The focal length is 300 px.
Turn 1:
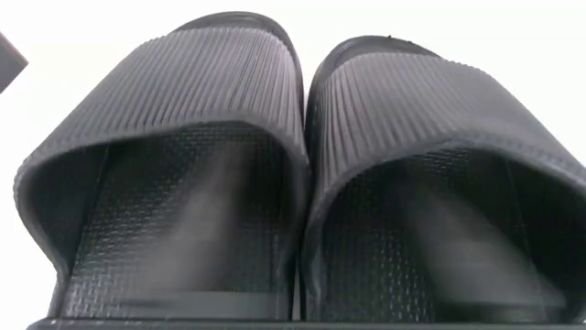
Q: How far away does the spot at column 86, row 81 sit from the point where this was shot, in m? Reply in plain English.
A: About 0.213 metres from the camera.
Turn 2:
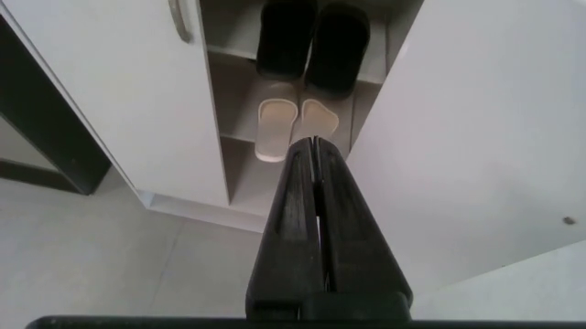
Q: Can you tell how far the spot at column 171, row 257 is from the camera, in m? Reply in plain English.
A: Somewhere near 0.862 metres.
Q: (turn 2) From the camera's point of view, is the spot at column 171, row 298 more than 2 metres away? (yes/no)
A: no
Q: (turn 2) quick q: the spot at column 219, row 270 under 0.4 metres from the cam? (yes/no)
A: no
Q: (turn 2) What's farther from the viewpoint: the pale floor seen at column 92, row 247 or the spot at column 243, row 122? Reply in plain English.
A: My answer is the pale floor seen at column 92, row 247.
